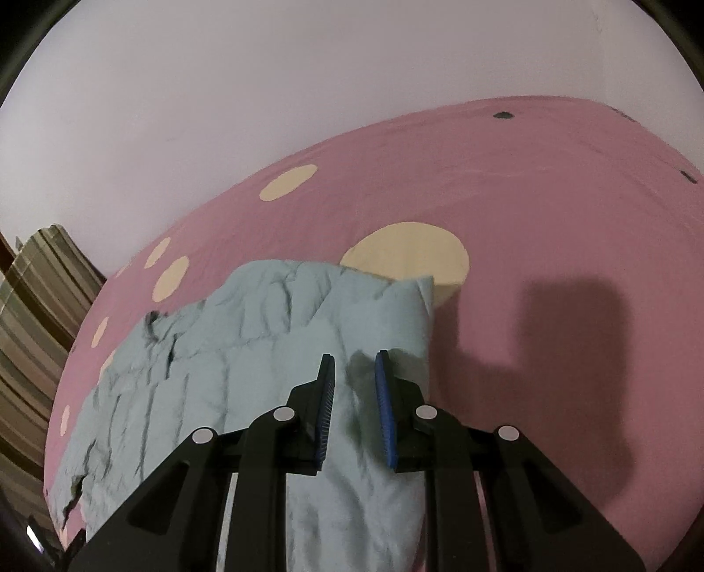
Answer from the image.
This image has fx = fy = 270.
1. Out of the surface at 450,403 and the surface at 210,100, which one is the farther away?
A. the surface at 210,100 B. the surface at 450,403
A
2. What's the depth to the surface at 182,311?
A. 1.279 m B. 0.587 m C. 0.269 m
C
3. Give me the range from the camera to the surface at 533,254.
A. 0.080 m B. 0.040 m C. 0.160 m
C
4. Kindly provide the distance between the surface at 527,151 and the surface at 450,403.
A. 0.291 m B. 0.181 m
A
